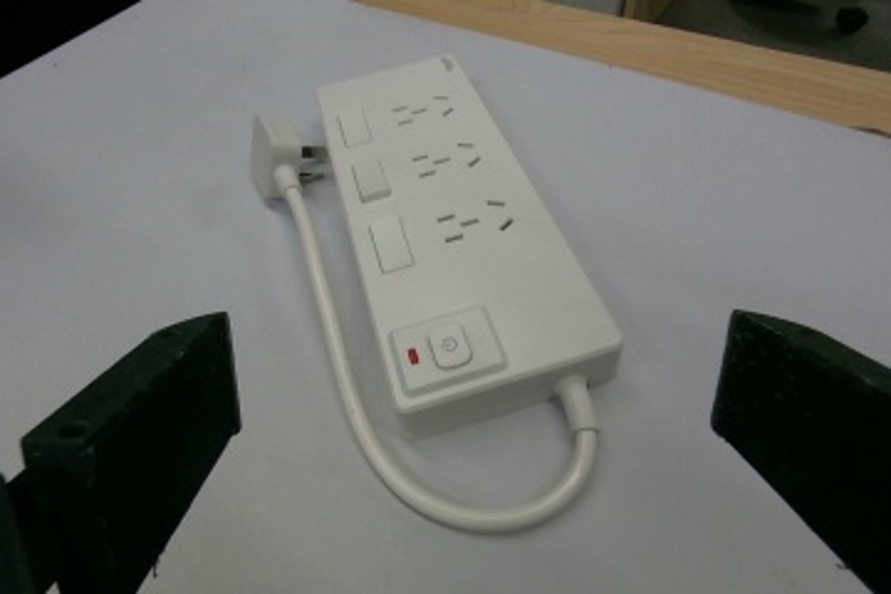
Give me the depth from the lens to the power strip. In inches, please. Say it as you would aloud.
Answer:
eight inches
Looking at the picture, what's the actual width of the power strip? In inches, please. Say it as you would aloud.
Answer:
three inches
